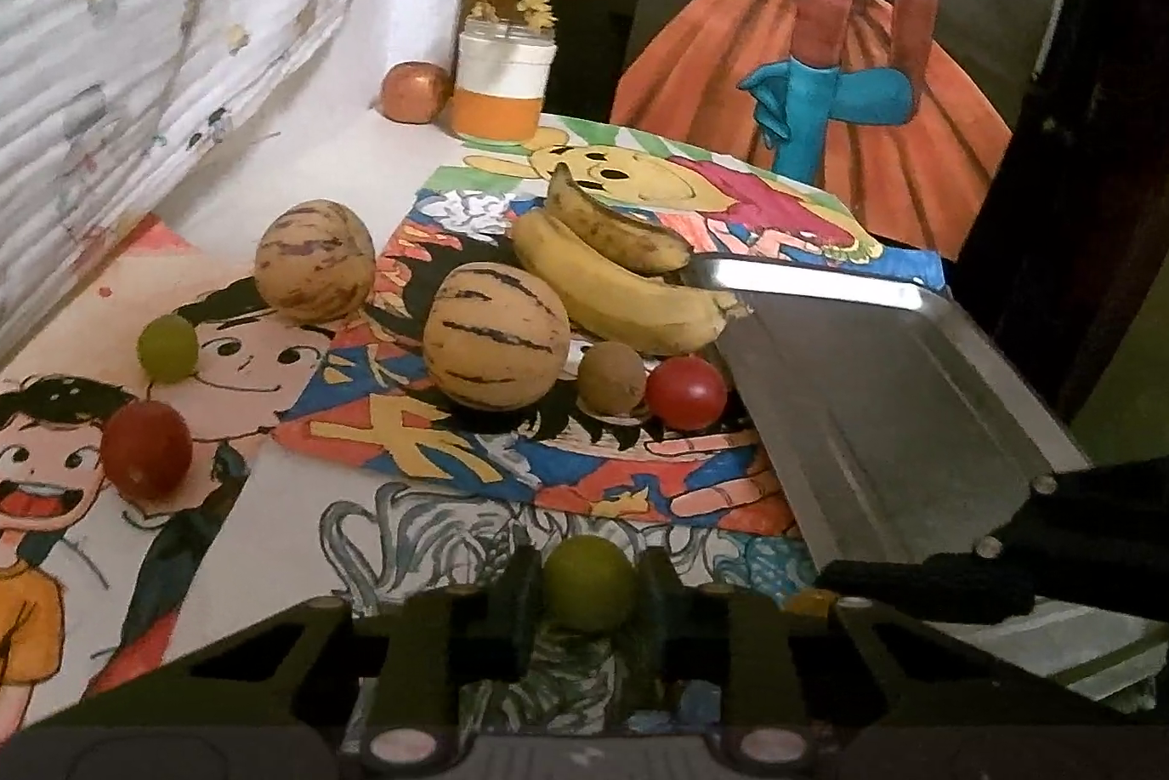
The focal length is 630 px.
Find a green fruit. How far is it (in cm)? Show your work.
Location: (589, 574)
Endpoints: (590, 536), (590, 634)
Apparent span = 634 − 536 = 98 px
Real span ≈ 2.4 cm
Distance from the camera = focal length × real span ÷ apparent span = 630 × 2.4 ÷ 98 = 15.4 cm
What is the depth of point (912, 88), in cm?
72.4
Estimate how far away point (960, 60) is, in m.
0.686
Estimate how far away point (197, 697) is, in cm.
6.2
